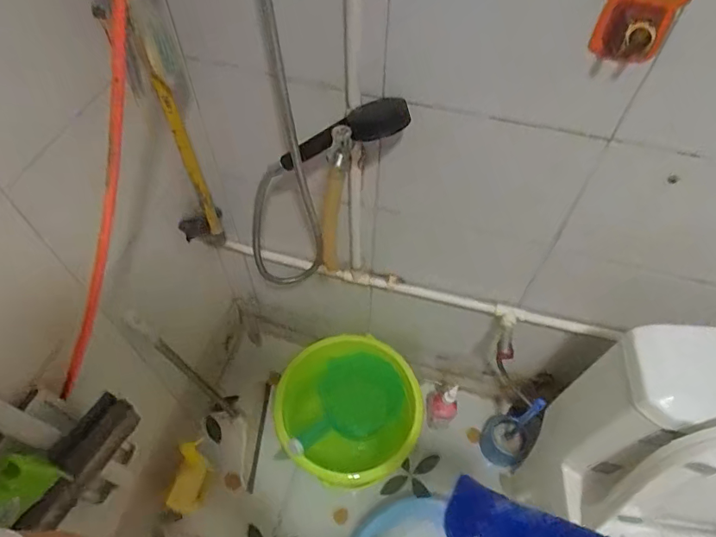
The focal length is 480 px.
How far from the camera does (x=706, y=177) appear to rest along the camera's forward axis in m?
0.655

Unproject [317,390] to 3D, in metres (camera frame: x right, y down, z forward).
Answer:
(-0.095, 0.289, 1.146)

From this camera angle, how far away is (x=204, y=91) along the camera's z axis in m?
0.879

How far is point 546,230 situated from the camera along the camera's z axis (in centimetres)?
83.9

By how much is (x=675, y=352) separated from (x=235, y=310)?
1040 mm

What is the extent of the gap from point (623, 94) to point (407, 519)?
1010 mm

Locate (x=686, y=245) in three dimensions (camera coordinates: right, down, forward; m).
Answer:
(0.523, -0.036, 0.770)

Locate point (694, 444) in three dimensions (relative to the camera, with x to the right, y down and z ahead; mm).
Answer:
(442, 231, 635)

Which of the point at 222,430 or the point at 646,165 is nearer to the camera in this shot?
the point at 646,165

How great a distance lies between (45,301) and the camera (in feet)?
2.345

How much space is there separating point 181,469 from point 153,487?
0.294 ft

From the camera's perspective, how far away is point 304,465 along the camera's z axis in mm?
1040

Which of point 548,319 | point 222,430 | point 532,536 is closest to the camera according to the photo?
point 532,536

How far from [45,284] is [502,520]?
2.210ft

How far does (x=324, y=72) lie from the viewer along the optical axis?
1.002 meters

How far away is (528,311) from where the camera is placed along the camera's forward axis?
102.8 cm

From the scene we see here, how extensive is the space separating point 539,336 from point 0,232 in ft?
3.278

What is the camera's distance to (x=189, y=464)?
3.528 ft

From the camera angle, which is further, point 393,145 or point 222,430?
point 222,430

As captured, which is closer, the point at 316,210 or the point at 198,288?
the point at 316,210

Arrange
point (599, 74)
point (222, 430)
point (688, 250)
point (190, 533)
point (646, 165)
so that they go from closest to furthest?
point (599, 74) → point (646, 165) → point (688, 250) → point (190, 533) → point (222, 430)

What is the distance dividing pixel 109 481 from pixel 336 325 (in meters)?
0.702

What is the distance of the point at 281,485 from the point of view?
1.303 metres
